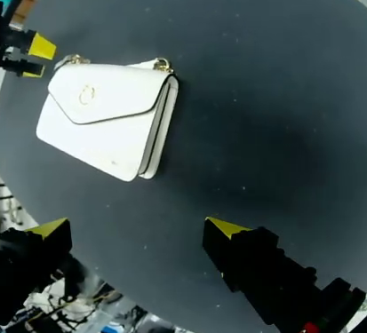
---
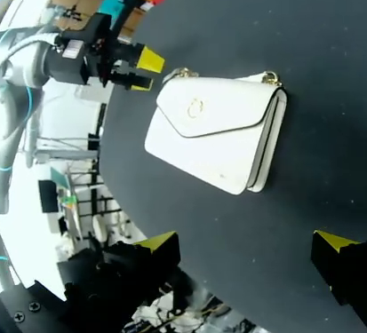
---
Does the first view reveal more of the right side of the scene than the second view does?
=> yes
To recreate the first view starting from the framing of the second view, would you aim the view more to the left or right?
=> right
